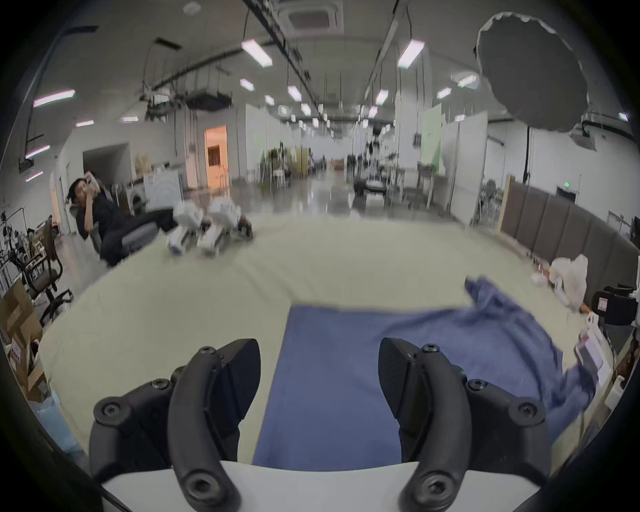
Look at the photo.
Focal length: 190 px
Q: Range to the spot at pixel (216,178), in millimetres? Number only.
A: 6150
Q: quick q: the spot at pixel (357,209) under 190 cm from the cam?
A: No
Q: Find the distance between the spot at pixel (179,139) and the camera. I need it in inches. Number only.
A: 193.7
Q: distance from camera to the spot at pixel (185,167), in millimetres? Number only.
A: 5381
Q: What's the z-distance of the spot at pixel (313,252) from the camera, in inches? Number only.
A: 24.6
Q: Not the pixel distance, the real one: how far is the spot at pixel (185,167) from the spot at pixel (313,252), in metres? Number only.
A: 7.467
